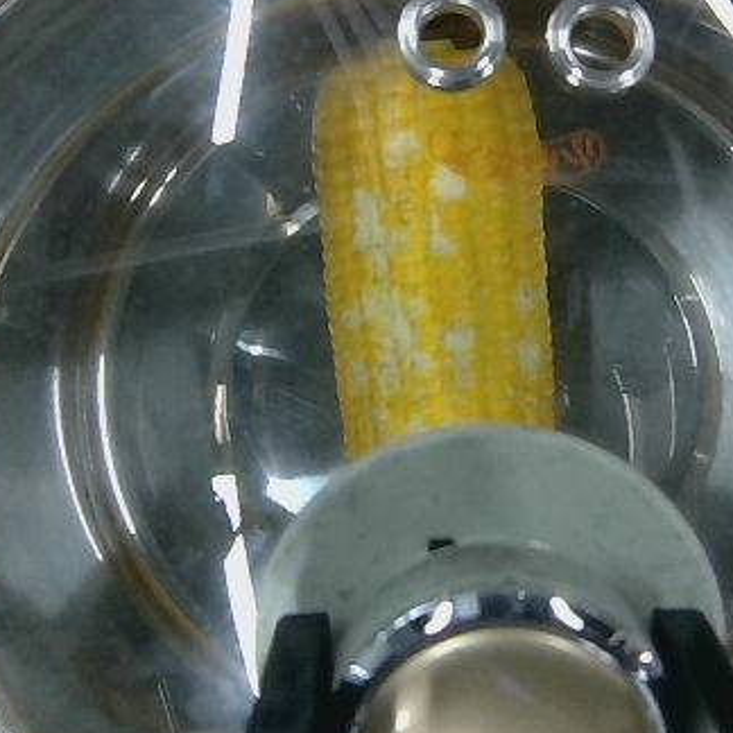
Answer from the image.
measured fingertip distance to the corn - 9.7cm
